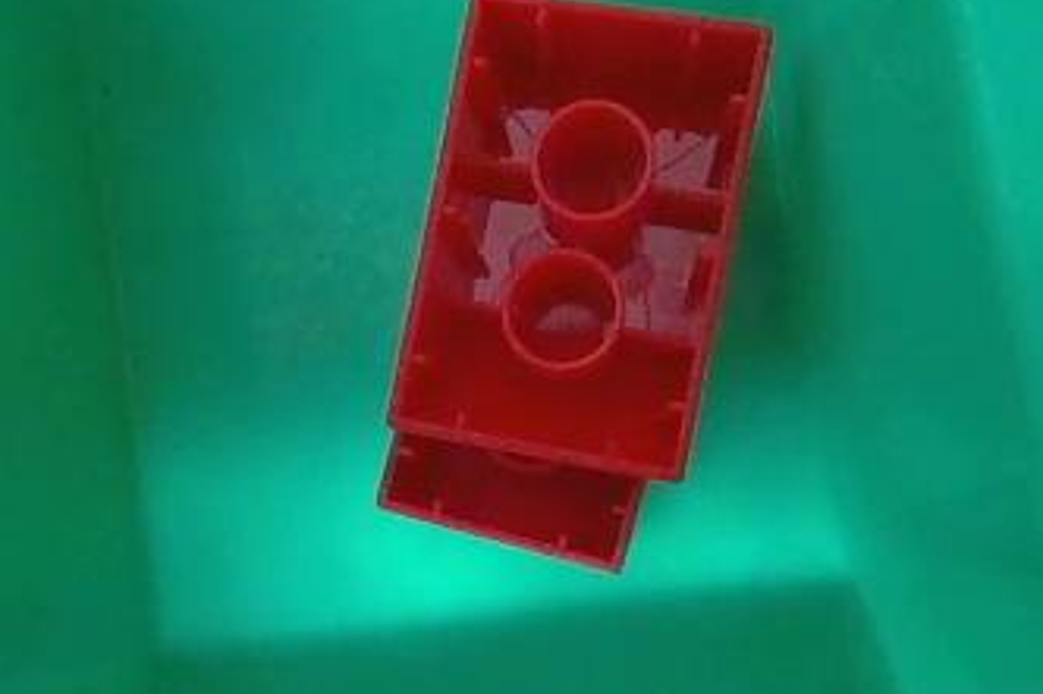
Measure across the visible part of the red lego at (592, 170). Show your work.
Physical size ≈ 4.8 cm
Endpoints: (535, 455), (624, 12)
Size in the image = √((624 - 535)² + (455 - 12)²) = 452 px
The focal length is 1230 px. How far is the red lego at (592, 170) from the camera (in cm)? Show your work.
Distance from the camera = focal length · physical size / size in the image = 1230 · 4.8 / 452 = 13.1 cm
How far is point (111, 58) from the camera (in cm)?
18.1
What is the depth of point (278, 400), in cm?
17.9
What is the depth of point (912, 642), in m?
0.138
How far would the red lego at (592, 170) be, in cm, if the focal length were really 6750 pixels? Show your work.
Distance from the camera = focal length · physical size / size in the image = 6750 · 4.8 / 452 = 71.7 cm
